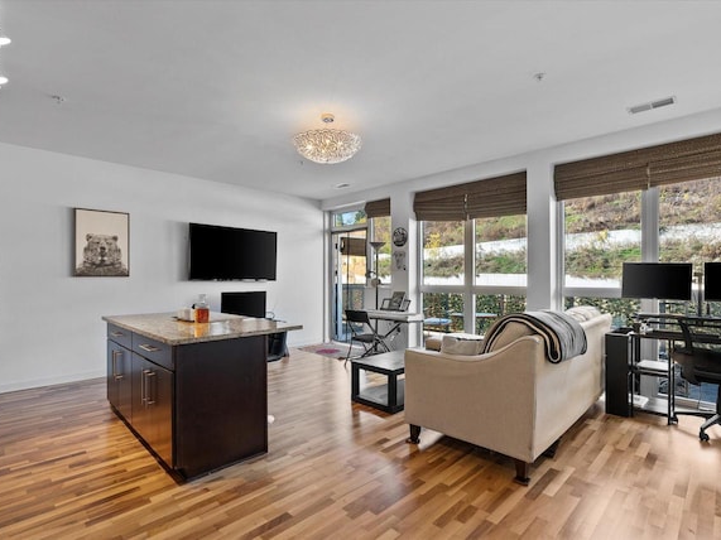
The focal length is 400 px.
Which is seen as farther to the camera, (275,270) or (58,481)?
(275,270)

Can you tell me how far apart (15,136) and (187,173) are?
179 cm

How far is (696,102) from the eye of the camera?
3.25m

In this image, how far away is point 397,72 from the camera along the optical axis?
276cm

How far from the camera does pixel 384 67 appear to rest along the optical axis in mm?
2684

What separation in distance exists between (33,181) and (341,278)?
4.43m

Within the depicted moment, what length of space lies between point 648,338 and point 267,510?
11.4 feet

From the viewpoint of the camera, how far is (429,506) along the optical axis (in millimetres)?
2119

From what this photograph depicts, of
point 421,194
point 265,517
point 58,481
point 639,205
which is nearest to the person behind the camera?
point 265,517

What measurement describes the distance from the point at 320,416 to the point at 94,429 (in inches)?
70.0

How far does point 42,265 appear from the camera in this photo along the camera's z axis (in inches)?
175

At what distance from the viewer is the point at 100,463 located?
262 cm

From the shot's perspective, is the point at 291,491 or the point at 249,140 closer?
the point at 291,491

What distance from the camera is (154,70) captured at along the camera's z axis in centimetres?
273

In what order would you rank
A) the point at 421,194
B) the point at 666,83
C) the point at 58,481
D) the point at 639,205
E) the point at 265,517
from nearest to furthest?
the point at 265,517 < the point at 58,481 < the point at 666,83 < the point at 639,205 < the point at 421,194

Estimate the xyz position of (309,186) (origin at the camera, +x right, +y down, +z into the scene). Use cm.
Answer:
(-77, -129, 619)

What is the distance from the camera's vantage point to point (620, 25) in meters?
2.25

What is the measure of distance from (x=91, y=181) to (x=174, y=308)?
6.05 ft

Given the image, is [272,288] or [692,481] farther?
[272,288]

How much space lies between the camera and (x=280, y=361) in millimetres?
5681

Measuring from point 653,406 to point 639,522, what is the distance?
2.02 m

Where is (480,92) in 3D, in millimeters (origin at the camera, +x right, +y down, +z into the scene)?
(920, -1360, 3068)

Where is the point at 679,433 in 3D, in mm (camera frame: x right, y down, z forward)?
(2462, 1260, 3066)
